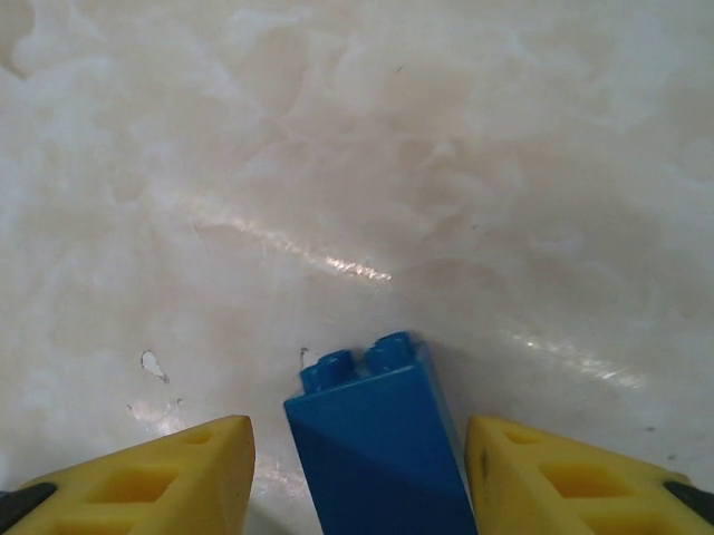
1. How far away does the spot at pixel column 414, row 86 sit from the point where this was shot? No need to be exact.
12cm
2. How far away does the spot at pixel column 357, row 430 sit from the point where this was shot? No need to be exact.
9cm
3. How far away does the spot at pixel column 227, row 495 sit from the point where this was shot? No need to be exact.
8cm
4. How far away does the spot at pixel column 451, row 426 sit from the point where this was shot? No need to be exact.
11cm
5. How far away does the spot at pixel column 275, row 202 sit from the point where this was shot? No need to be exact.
13cm
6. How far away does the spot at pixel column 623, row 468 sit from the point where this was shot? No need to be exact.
7cm
